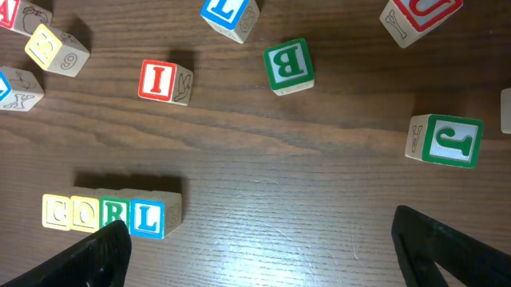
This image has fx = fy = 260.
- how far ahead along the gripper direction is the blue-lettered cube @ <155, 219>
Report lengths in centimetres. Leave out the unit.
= 8.8
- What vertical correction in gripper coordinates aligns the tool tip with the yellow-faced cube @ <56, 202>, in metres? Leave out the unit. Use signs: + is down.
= 0.071
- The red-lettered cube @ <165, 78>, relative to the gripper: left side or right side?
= left
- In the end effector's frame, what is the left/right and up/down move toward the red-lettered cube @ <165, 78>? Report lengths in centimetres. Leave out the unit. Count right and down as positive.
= (-6.7, -3.3)
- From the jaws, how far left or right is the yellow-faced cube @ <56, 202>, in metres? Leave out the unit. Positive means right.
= -0.173
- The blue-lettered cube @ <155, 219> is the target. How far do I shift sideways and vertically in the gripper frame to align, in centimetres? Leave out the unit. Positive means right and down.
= (-7.8, 7.0)
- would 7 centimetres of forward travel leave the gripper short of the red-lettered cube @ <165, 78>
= yes
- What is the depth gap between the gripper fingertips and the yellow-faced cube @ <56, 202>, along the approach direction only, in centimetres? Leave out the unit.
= 11.0
